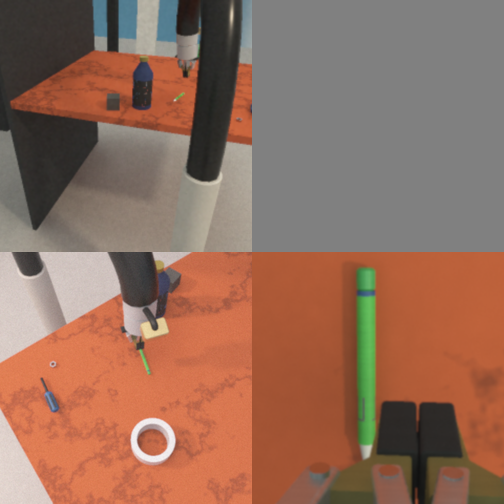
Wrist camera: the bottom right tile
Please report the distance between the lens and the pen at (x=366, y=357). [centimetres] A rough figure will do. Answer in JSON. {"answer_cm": 23}
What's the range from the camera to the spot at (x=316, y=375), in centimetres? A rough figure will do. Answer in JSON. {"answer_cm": 24}
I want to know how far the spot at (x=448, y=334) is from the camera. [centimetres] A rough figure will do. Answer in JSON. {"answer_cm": 24}
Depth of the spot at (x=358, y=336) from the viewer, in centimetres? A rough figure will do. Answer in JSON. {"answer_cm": 23}
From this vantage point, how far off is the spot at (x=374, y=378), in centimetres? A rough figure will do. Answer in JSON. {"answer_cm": 24}
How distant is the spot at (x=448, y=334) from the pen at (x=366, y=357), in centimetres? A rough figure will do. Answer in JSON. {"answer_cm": 4}
